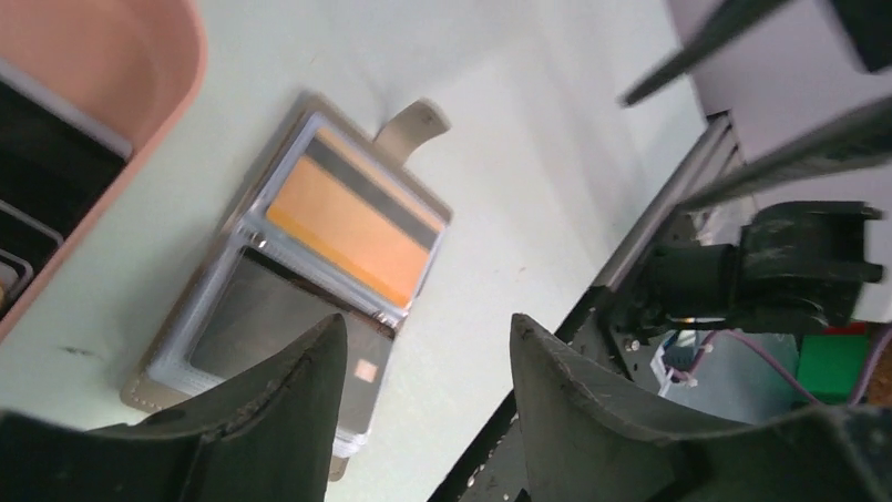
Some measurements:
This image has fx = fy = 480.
<question>Would the orange card seen at [349, 232] be to the right of the fingers in this picture? Return a boolean.</question>
<answer>false</answer>
<question>Which way in the image, up or down, should the robot move the dark card seen at [275, 334] to put it at the orange card seen at [349, 232]?</question>
<answer>up</answer>
<question>How should the gripper move sideways to get away from the dark card seen at [275, 334]: to the left or to the right?</question>
<answer>right</answer>
<question>Would the fingertips end up beyond the orange card seen at [349, 232] if the gripper moved forward exactly 20 cm? Return a boolean.</question>
<answer>true</answer>
